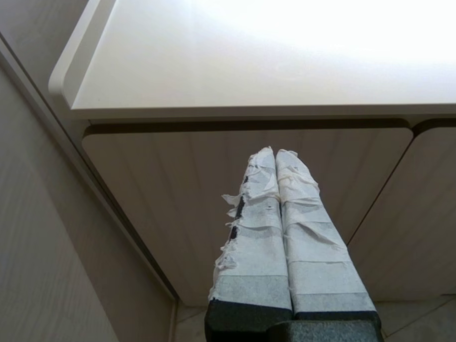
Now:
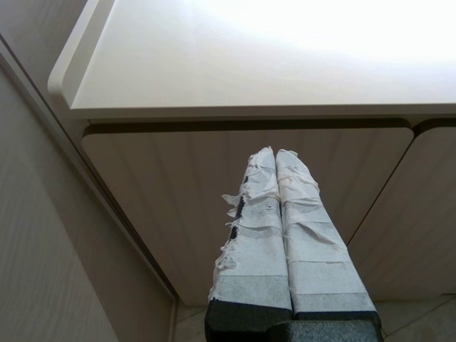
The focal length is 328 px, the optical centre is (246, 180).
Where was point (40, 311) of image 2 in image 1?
[41, 311]
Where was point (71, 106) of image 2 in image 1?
[71, 106]
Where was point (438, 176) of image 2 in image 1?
[438, 176]
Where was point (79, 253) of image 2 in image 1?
[80, 253]
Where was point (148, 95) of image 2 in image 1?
[149, 96]
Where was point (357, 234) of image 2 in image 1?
[356, 234]
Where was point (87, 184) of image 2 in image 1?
[87, 184]
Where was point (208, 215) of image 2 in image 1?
[208, 215]
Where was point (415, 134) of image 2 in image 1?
[414, 134]
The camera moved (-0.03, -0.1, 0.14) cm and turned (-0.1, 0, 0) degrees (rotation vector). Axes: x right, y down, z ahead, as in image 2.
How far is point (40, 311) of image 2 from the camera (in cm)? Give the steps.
Same point in image 1: (41, 311)
Lens distortion: small
With the camera's turn undone = (41, 311) rotated by (0.1, 0, 0) degrees = (41, 310)
Disparity in x = 41 - 40 = 1 px, too small to triangulate
Depth by eye ≈ 41.4 cm
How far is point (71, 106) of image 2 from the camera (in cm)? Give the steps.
Same point in image 1: (71, 106)
Lens distortion: small
With the camera's turn undone = (71, 106) rotated by (0.1, 0, 0) degrees = (71, 105)
Disparity in y = 105 - 106 = -1 px, too small to triangulate
Depth by eye ≈ 36.2 cm
